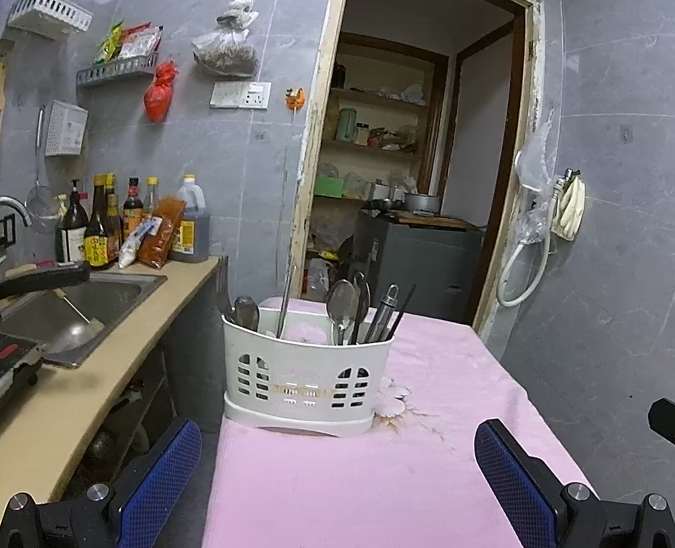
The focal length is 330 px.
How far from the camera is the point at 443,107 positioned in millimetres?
1964

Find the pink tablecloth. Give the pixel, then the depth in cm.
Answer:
(370, 517), 24.9 cm

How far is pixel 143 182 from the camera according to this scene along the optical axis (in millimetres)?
873

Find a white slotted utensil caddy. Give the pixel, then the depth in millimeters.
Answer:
[305,377], 327 millimeters

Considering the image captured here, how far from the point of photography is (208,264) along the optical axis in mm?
888

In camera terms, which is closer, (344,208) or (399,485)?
(399,485)

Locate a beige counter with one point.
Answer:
(47, 426)

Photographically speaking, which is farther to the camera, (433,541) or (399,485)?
(399,485)

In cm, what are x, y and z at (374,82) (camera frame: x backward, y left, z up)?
(-204.8, -25.0, 136.5)

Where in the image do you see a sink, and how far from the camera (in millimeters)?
(69, 313), 616 millimeters

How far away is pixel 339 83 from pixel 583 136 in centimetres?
161.4

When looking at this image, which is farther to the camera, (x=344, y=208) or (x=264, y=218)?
(x=344, y=208)

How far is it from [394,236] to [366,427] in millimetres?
1076

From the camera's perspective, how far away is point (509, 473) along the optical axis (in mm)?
70

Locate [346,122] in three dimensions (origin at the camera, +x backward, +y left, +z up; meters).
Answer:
(-2.059, -0.061, 1.025)

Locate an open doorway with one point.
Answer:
[408, 195]

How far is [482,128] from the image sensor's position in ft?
5.02

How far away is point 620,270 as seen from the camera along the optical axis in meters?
0.65

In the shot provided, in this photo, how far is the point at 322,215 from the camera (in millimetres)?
2211

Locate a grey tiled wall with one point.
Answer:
[639, 275]

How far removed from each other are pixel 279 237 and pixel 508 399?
75.4cm

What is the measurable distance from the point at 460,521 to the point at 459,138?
2.01 meters

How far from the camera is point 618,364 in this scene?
604mm
